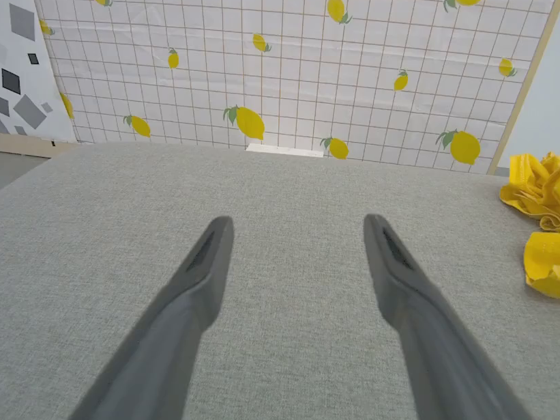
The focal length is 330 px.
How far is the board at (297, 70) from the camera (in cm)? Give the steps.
Real size: about 123.9 cm
Opposite edges: (54, 70), (535, 70)
Size in pixels = 535 - 54 = 481 px
Distance from the camera = focal length * real size / size in pixels = 330 * 123.9 / 481 = 85.0 cm
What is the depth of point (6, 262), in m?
0.249
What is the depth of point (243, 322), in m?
0.209
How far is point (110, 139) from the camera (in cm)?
101.5
